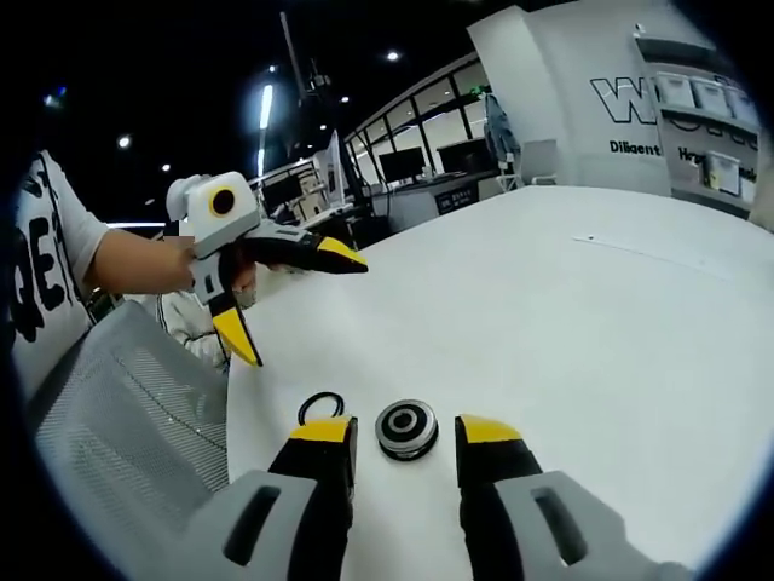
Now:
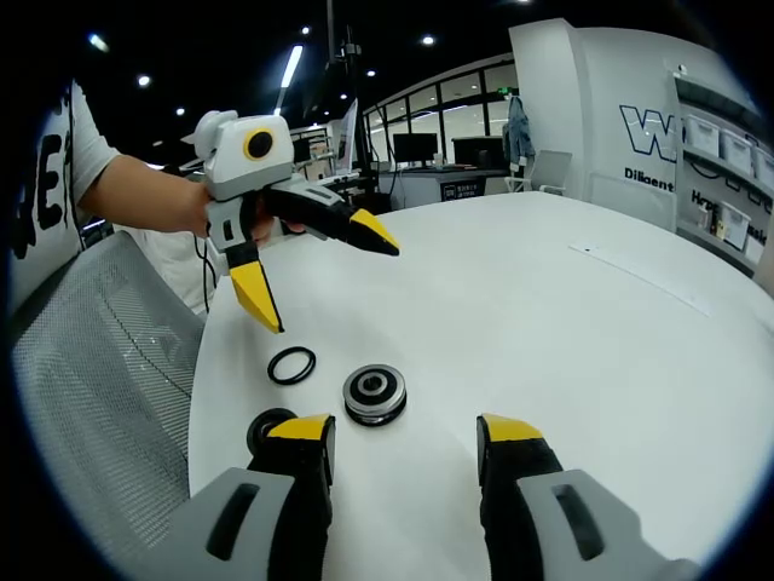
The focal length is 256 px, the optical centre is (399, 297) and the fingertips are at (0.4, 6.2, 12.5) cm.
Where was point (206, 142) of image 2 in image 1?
[177, 209]
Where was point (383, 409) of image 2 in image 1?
[417, 444]
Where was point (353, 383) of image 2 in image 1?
[384, 421]
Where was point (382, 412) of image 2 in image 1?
[416, 446]
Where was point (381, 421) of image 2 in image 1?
[416, 455]
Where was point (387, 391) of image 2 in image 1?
[418, 426]
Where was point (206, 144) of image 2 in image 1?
[178, 211]
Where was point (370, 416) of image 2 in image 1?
[405, 452]
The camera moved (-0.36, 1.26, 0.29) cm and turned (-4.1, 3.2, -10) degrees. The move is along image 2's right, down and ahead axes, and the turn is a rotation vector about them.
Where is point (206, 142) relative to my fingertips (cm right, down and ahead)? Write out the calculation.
In image 1: (177, 209)
Lens distortion: too large to triangulate
Estimated depth ≈ 13.5 cm
Right of the camera ≈ -15.9 cm
Down from the camera ≈ -12.8 cm
From the fingertips = (right, down, depth) - fingertips = (-15.9, -12.8, 13.5) - (0.4, 6.2, 12.5) = (-16.3, -19.0, 1.0) cm
Between the fingers? no
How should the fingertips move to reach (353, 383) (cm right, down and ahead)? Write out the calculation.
In image 1: (384, 421)
Lens distortion: too large to triangulate
Estimated depth ≈ 16.7 cm
Right of the camera ≈ -3.1 cm
Down from the camera ≈ 5.9 cm
From the fingertips = (right, down, depth) - fingertips = (-3.1, 5.9, 16.7) - (0.4, 6.2, 12.5) = (-3.5, -0.3, 4.2) cm
Between the fingers? no
